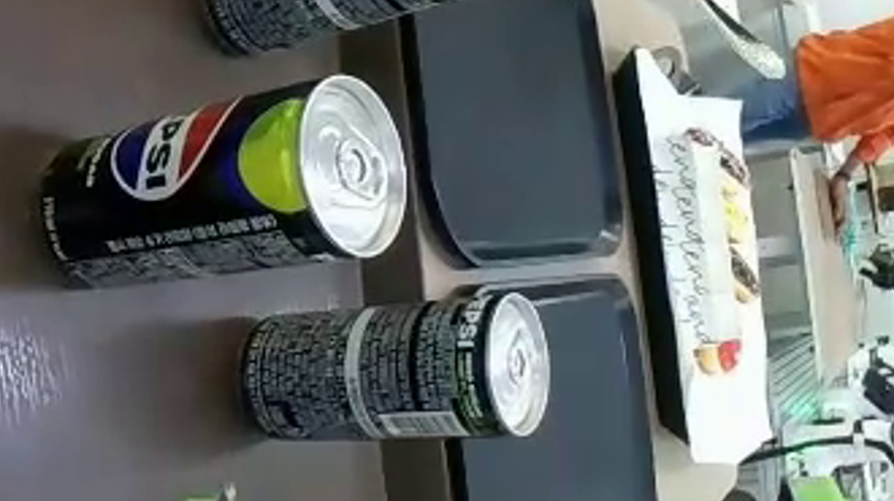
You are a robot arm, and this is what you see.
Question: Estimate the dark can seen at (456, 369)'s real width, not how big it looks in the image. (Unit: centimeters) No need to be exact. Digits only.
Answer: 5

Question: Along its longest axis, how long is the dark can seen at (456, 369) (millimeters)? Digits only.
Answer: 119

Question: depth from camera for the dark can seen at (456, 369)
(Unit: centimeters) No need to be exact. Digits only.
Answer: 33

